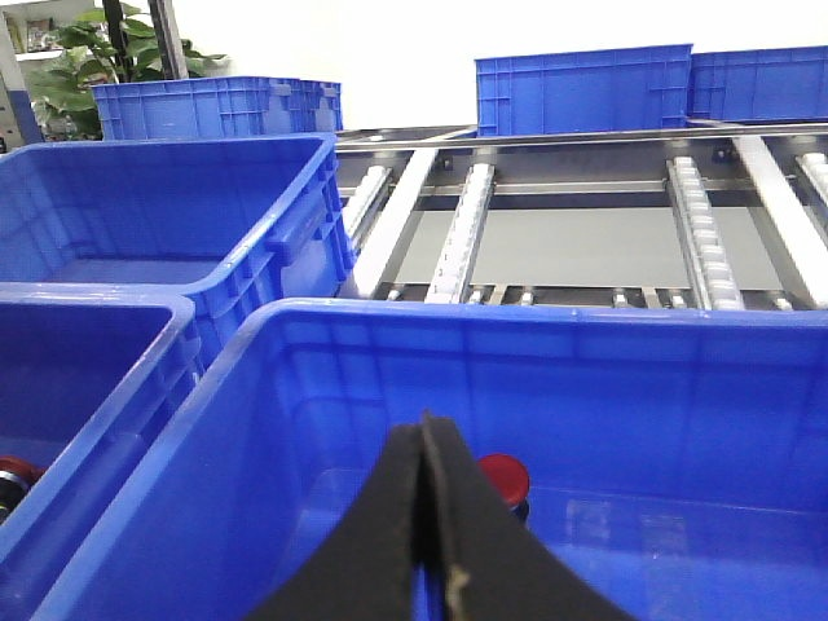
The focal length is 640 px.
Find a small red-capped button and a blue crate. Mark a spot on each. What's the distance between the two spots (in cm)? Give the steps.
Small red-capped button: at (501, 468), depth ≈ 40.4 cm
Blue crate: at (611, 89), depth ≈ 133.2 cm
Offset in the image plane ≈ 64.7 cm
Depth offset = 133.2 - 40.4 = 92.8 cm
Straight-line distance = sqrt(offset in the image plane^2 + depth offset^2) = sqrt(64.7^2 + 92.8^2) = 113.1 cm
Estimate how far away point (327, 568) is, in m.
0.071
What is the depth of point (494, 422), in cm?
45.0
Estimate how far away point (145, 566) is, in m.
0.312
